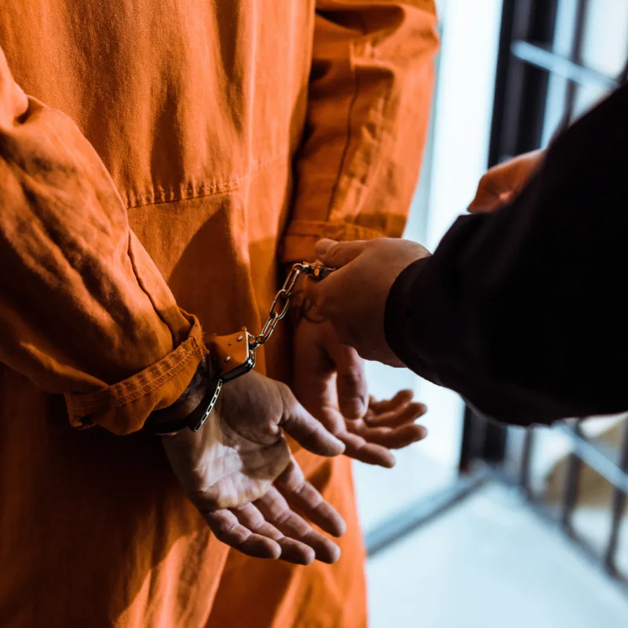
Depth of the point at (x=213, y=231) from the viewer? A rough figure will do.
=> About 1.00 metres from the camera.
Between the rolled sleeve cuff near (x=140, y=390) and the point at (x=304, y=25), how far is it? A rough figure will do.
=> ~0.44 metres
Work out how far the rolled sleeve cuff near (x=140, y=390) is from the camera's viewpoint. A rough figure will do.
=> I'd say 0.89 metres.
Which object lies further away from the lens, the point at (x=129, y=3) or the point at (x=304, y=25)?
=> The farther one is the point at (x=304, y=25).
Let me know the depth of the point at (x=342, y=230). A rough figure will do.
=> It's about 1.11 metres away.
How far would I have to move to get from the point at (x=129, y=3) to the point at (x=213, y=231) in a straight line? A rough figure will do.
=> That's roughly 0.22 metres.
